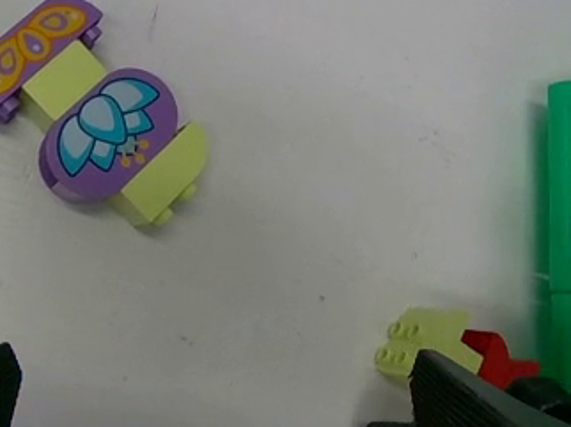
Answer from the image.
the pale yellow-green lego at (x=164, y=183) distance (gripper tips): 16.5 centimetres
